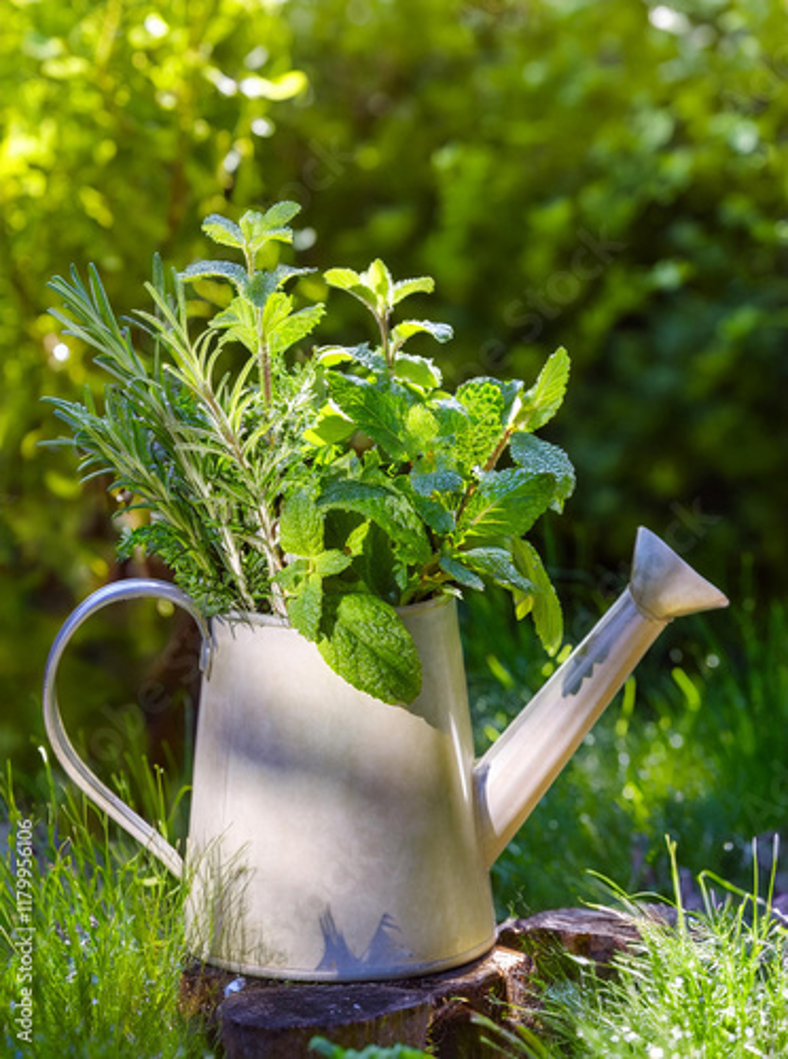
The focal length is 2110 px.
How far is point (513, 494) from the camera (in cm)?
85.4
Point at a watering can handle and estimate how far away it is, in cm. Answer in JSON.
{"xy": [58, 723], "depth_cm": 88.9}
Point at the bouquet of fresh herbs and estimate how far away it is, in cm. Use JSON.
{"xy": [314, 456], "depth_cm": 89.1}
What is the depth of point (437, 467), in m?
0.847
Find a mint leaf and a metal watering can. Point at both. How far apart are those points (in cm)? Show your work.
Mint leaf: pixel (539, 598), depth ≈ 89.9 cm
Metal watering can: pixel (363, 784), depth ≈ 85.8 cm
Difference across the image ≈ 10.5 cm
Depth difference = 89.9 - 85.8 = 4.1 cm
Straight-line distance = √(difference across the image² + depth difference²) = √(10.5² + 4.1²) = 11.3 cm
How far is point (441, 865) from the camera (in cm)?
87.5
